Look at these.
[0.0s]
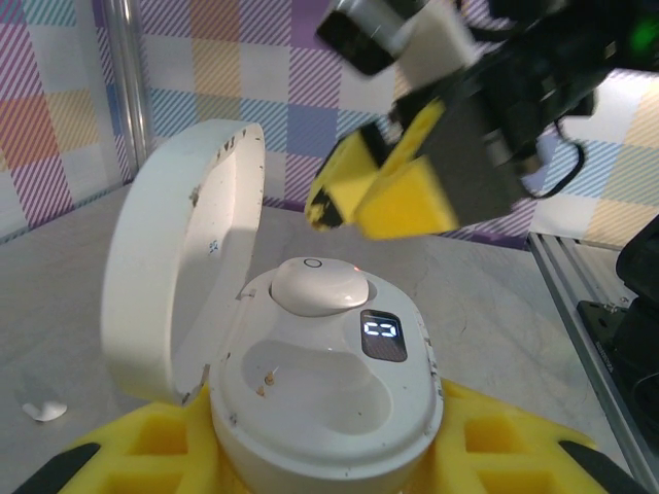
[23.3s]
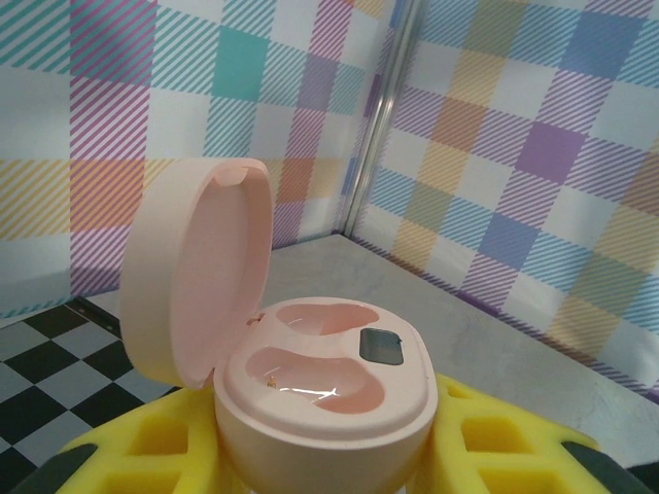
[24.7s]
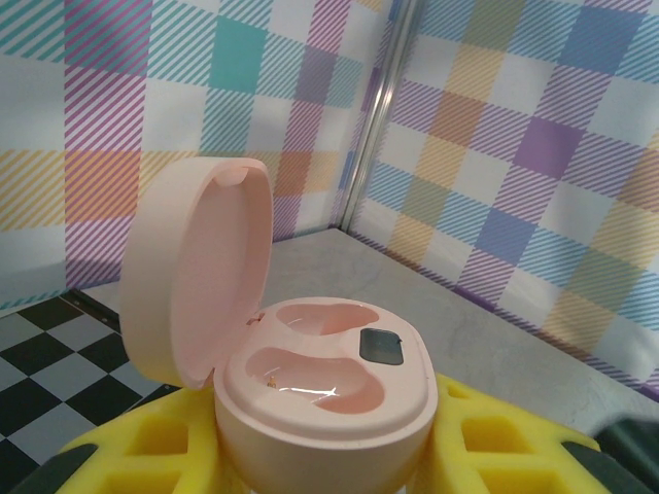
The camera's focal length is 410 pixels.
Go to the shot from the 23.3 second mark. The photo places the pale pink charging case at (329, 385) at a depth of 2.8 inches.
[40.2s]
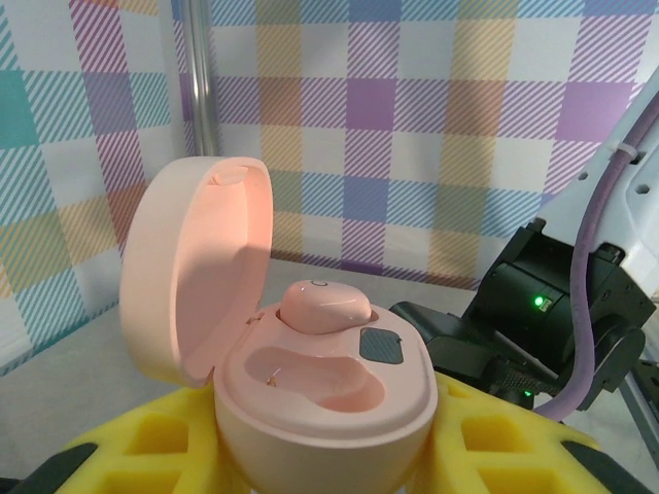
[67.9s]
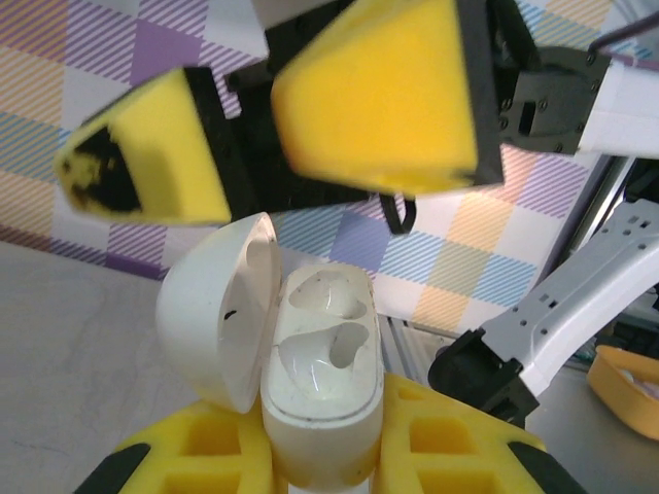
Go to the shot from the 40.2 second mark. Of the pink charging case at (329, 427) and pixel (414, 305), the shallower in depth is the pink charging case at (329, 427).
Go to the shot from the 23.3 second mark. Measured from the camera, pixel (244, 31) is 21.3 inches away.
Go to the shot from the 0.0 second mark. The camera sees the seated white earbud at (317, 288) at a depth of 3.2 inches.
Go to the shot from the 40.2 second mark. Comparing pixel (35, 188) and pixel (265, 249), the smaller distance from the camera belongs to pixel (265, 249).
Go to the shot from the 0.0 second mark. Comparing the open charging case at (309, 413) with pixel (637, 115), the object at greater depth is pixel (637, 115).
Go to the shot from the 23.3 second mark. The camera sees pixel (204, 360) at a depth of 2.9 inches.
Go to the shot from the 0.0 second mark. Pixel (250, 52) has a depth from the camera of 26.4 inches.
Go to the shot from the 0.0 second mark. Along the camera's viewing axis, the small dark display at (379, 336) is 3.0 inches out.
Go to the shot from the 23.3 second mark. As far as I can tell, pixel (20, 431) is 11.1 inches from the camera.
